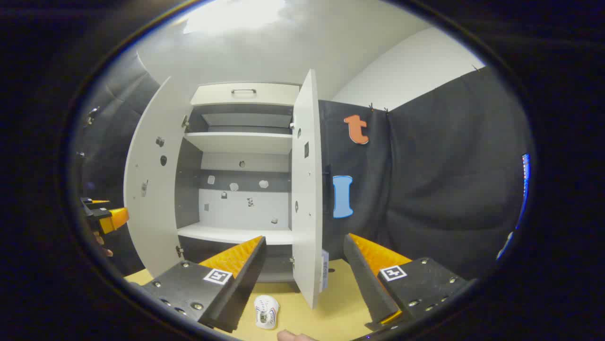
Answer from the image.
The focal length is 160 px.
How far off is the surface at [228, 197] from whoever took this picture?
Answer: 75.0 cm
How far apart are the surface at [315, 96] and the surface at [178, 122] in real space, point to point?
Answer: 51.8 cm
If I'm looking through this camera, how far away is the surface at [178, 122]?
Answer: 40.8 cm
camera to the surface at [315, 96] distance pls
Answer: 33.7 cm
How long would a straight line from the surface at [387, 104] to the surface at [246, 156] be?
Answer: 134.2 cm
depth of the surface at [206, 163]
Answer: 73.8 cm
Going by depth from the camera, is the surface at [251, 74] the nearer one relative to the surface at [387, 104]? (yes/no)
Answer: no
